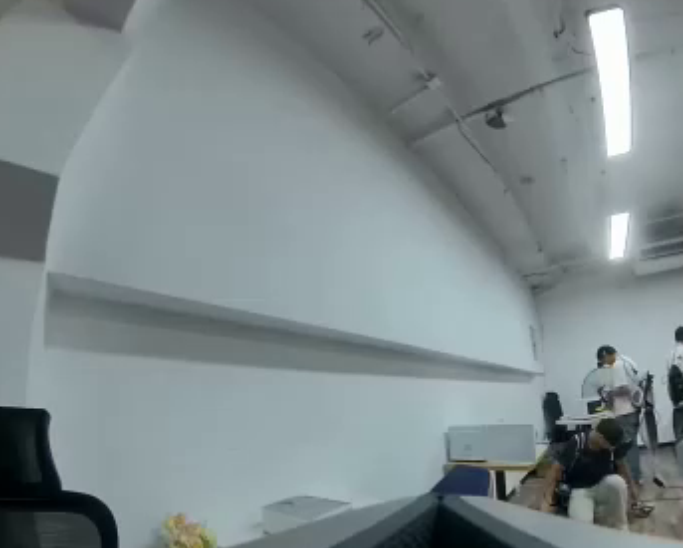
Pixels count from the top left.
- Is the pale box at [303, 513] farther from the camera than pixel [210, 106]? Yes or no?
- No
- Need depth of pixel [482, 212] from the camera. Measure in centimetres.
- 300.1 centimetres
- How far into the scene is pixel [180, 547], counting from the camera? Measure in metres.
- 0.567 metres
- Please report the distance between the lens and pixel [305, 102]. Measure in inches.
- 61.0 inches
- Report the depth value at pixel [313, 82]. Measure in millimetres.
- 1658 millimetres
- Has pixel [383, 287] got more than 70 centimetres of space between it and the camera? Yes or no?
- Yes
